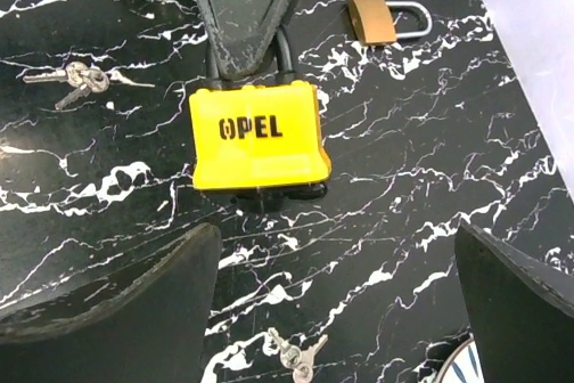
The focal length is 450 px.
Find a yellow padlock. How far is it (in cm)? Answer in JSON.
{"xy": [259, 139], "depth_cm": 15.3}
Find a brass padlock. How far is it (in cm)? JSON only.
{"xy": [369, 13], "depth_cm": 49.6}
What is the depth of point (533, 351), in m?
0.09
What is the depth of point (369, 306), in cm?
43.8
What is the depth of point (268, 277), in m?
0.39
